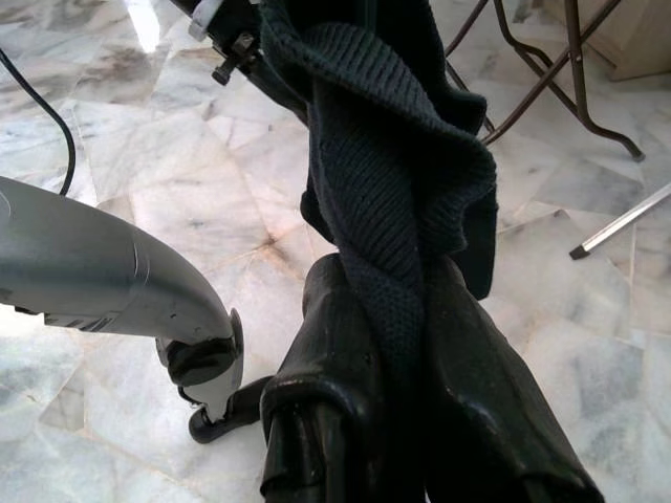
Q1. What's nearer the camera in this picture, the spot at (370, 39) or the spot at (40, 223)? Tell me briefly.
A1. It's the spot at (370, 39).

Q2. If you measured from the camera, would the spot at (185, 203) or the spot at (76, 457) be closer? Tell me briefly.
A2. The spot at (76, 457) is nearer.

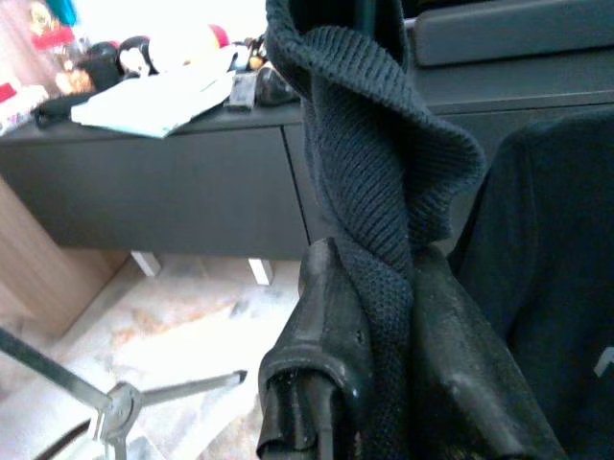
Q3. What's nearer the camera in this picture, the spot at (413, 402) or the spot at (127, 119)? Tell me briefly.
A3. It's the spot at (413, 402).

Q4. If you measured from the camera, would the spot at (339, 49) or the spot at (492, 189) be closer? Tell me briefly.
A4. The spot at (339, 49) is nearer.

